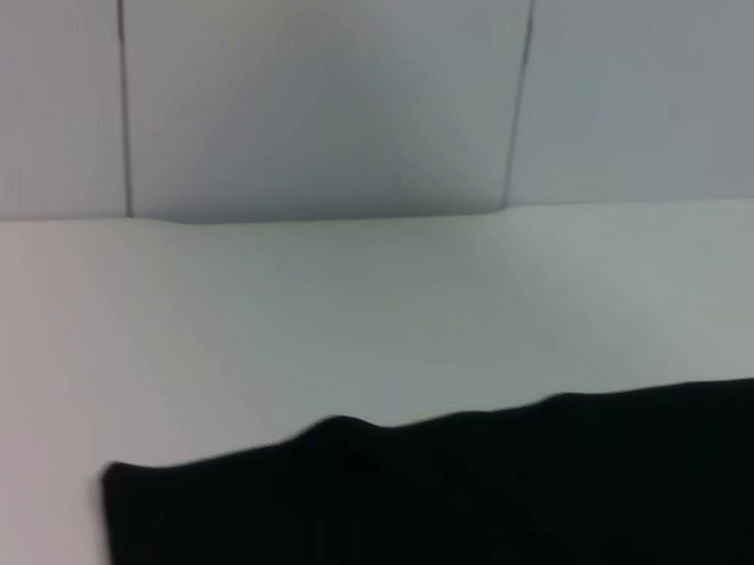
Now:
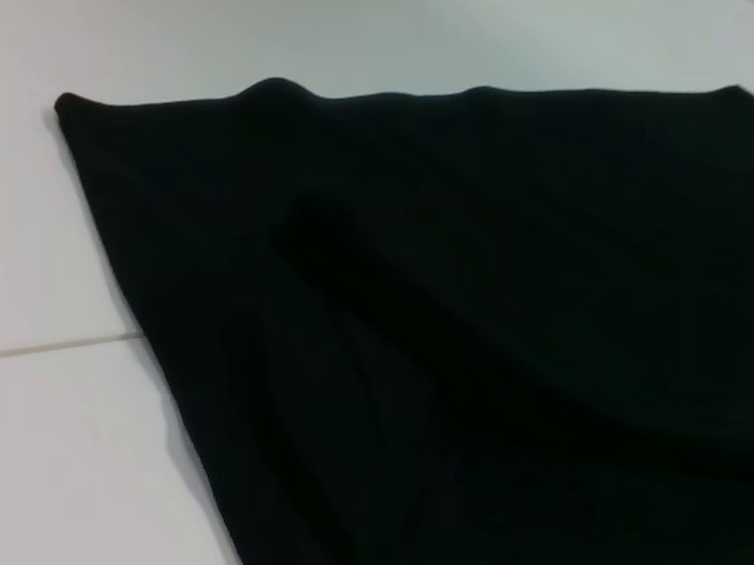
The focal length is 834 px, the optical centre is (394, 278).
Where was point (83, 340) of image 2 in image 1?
out of view
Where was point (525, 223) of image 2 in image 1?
out of view
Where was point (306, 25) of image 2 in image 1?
[376, 319]
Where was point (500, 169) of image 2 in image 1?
[583, 518]
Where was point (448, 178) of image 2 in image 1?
[522, 538]
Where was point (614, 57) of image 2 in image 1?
[709, 325]
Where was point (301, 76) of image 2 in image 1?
[365, 393]
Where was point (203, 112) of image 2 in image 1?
[255, 464]
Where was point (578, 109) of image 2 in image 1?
[672, 412]
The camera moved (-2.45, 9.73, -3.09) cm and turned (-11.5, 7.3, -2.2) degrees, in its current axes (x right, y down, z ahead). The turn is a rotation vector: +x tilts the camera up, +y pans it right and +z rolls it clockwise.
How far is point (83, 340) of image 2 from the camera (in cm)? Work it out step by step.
Match in image 1: out of view, so can't triangulate
Depth ≈ 30.1 cm
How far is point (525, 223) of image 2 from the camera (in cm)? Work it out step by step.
Match in image 1: out of view, so can't triangulate
Depth ≈ 42.6 cm
